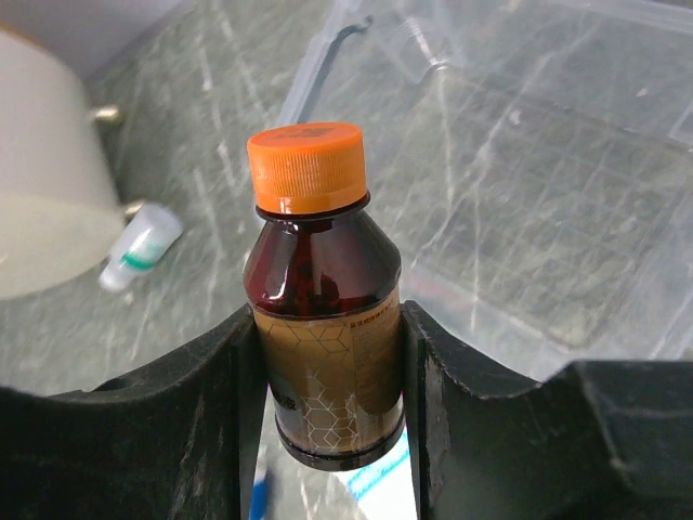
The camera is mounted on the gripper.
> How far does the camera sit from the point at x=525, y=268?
11.7 in
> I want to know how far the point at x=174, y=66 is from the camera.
18.0 in
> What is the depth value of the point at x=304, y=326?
4.2 in
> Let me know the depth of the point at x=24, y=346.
22.8 in
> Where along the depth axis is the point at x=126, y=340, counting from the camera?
19.0 in
